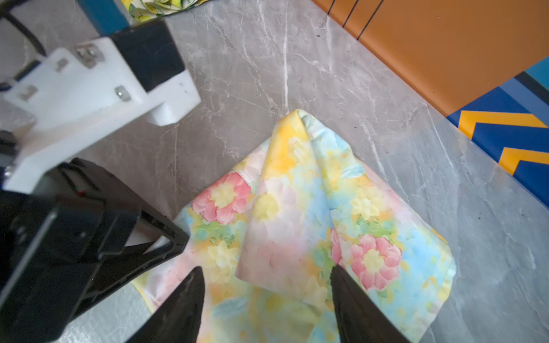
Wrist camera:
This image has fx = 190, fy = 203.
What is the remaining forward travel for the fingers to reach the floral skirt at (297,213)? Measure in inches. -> 2.3 in
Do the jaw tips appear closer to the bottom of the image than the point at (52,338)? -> No
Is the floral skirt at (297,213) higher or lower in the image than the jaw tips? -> Higher
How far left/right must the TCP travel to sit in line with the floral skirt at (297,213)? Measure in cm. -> Right: 2.2 cm
